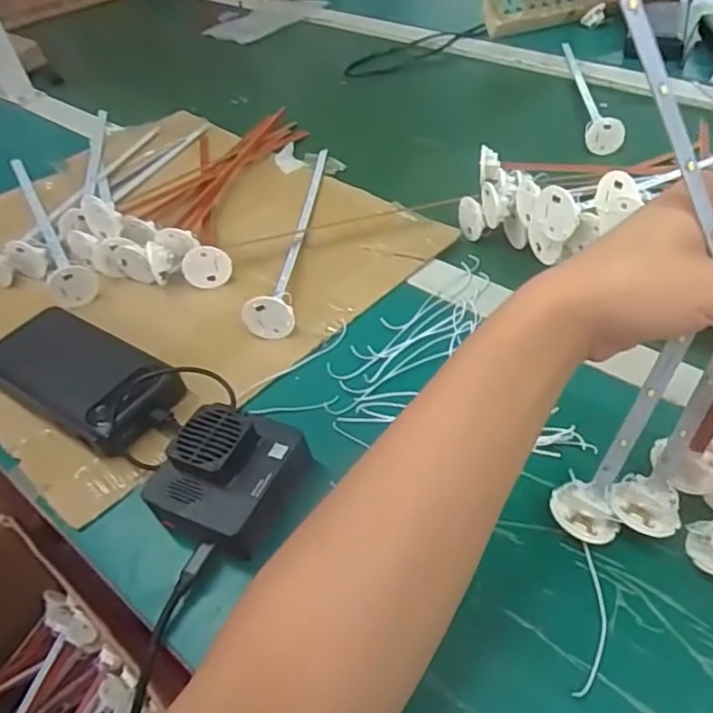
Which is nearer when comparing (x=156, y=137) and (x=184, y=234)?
(x=184, y=234)

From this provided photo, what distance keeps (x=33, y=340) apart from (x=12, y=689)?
0.811m

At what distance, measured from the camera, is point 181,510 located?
379 millimetres

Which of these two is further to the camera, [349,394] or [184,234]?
[184,234]

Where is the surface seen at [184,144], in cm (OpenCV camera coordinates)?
(-20.1, -25.2, 77.1)

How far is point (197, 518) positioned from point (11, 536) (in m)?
0.751

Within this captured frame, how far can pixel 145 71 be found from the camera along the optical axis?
1511mm

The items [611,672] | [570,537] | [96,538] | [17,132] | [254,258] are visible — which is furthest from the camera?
[17,132]

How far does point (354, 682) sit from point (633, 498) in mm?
181

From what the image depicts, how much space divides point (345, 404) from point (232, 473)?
0.098m

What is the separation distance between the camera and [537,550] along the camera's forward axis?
1.173 feet

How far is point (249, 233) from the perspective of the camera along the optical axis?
633mm

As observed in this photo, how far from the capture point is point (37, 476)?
458 mm

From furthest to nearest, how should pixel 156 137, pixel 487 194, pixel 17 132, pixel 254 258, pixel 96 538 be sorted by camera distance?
pixel 17 132 → pixel 156 137 → pixel 254 258 → pixel 487 194 → pixel 96 538

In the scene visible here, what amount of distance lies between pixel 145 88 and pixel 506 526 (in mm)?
1505

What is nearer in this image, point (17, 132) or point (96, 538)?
point (96, 538)

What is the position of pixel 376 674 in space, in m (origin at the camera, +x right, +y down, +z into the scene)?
(0.009, 0.130, 0.268)

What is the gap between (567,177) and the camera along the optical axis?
0.589 metres

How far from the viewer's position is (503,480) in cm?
28.3

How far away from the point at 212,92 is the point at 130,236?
115.2cm

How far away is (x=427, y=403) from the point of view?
0.911ft

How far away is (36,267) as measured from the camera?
0.625 m

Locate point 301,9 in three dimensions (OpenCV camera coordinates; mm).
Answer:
(-97, -632, 1157)
